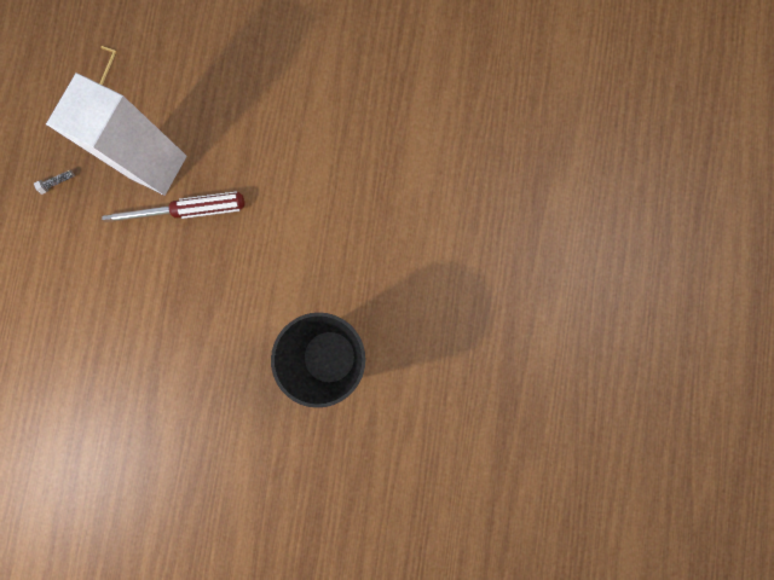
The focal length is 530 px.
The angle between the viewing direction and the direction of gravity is 6 degrees.
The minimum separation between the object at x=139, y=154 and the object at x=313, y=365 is 0.199m.
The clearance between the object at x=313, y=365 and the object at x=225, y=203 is 0.143m.
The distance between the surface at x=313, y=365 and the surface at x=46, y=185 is 0.328m.
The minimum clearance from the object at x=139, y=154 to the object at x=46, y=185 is 0.054m.
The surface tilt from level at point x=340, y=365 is 0 degrees.
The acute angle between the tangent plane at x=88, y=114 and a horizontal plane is 0 degrees.
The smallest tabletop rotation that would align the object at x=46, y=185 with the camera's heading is 63 degrees.
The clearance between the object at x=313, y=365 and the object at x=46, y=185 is 0.290m.
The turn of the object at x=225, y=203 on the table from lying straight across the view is 8 degrees.
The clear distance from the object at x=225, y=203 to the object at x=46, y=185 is 0.054m.
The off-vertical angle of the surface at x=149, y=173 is 0 degrees.
